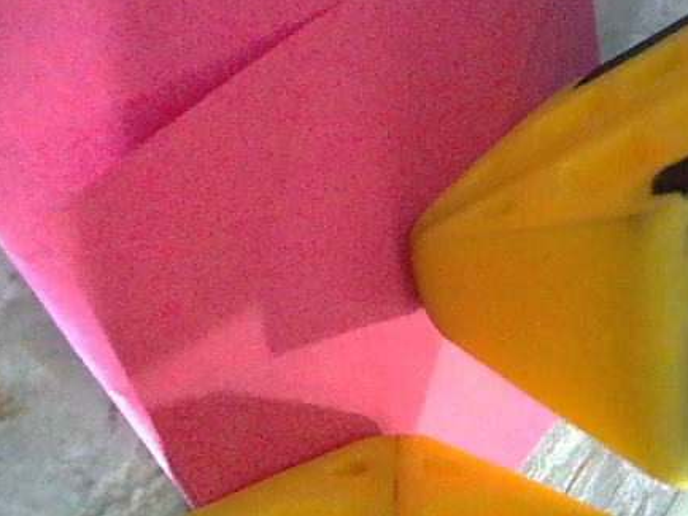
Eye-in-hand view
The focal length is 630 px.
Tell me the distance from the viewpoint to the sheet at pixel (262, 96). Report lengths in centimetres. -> about 6.7 cm
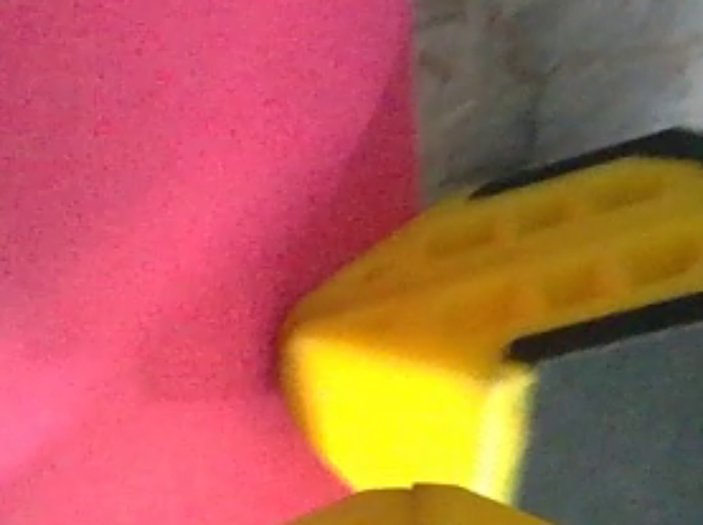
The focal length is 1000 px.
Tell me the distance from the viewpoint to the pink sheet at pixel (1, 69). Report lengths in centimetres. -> about 9.6 cm
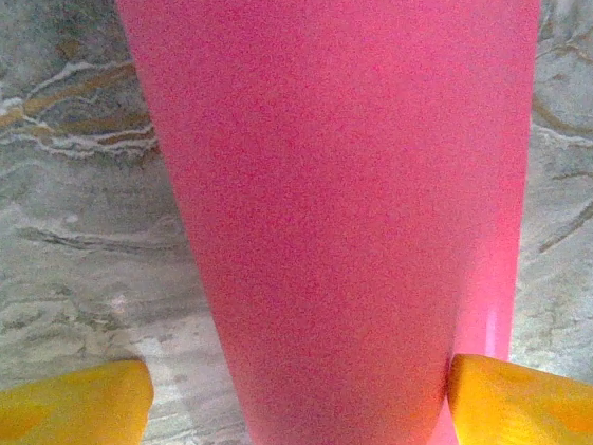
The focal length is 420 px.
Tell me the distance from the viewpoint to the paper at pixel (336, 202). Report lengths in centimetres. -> about 7.6 cm
